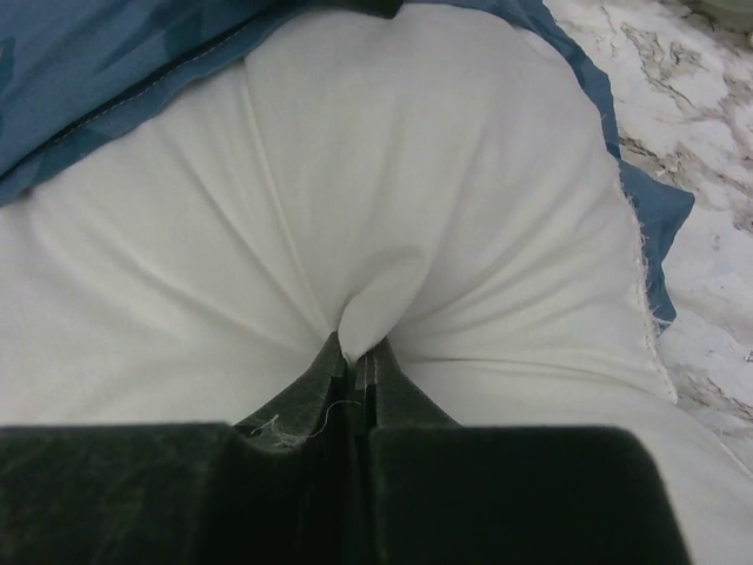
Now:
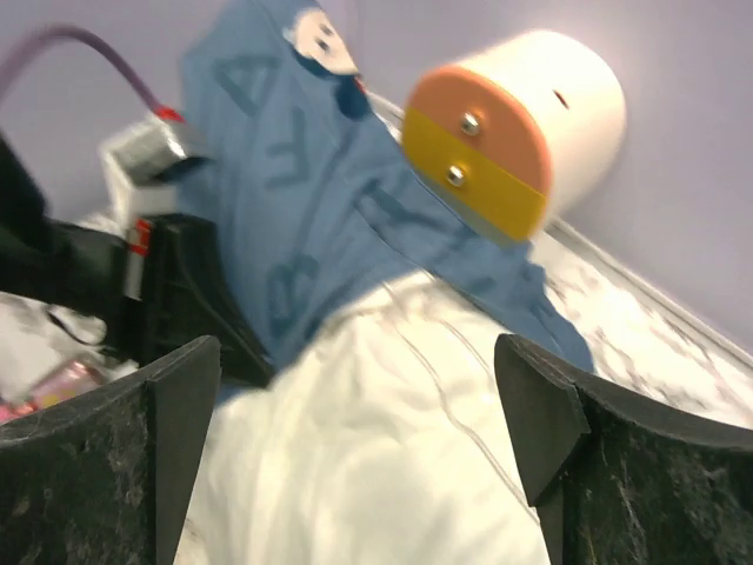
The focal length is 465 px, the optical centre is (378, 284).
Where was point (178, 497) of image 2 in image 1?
on the gripper
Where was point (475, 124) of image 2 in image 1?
out of view
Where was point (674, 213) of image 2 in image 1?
out of view
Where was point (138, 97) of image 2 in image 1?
out of view
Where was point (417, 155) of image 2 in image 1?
out of view
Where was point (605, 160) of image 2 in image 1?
out of view
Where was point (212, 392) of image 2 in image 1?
on the gripper
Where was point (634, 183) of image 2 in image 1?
out of view
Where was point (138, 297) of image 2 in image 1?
out of view
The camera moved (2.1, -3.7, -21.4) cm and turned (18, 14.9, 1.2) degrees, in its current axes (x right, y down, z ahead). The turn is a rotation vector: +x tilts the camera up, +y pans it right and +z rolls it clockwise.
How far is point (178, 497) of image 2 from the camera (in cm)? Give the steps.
Match in image 1: it moves with the camera, so can't triangulate
Depth by eye ≈ 11.5 cm
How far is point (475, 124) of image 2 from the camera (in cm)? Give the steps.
Match in image 1: out of view, so can't triangulate
Depth by eye ≈ 50.5 cm
